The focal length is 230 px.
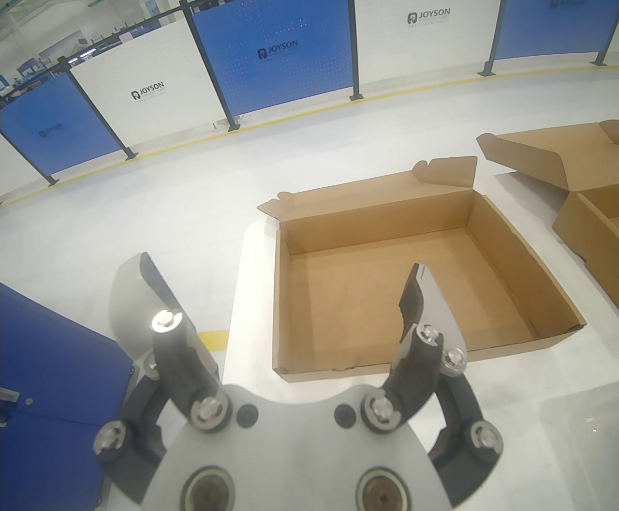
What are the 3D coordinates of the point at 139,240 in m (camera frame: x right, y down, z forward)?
(-1.270, -0.117, 1.790)

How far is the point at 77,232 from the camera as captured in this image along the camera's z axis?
2.077 m

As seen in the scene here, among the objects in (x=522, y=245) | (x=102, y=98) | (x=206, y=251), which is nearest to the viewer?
(x=522, y=245)

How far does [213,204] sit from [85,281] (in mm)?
1079

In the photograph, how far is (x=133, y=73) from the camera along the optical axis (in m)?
2.342

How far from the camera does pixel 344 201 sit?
0.452 metres

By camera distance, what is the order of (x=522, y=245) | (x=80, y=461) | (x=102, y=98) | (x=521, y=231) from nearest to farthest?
(x=522, y=245), (x=521, y=231), (x=80, y=461), (x=102, y=98)

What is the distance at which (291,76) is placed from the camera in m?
2.517

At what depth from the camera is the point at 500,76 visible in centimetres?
240.2

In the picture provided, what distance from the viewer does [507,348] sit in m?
0.223

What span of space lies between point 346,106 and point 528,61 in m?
2.238

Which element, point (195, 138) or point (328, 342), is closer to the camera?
point (328, 342)

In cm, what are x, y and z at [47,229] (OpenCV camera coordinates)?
(-268.0, -27.4, 227.1)

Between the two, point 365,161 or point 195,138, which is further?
point 195,138

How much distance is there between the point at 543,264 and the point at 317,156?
6.522 ft

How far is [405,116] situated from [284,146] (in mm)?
1202

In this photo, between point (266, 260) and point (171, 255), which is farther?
point (171, 255)

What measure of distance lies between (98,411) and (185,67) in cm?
306.3

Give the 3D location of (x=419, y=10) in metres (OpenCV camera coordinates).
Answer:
(1.172, -2.388, 2.049)

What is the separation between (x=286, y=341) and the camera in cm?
28.0

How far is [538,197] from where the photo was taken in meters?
0.393

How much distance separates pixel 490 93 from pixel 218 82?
287.3 cm

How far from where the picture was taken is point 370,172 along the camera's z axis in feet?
5.647
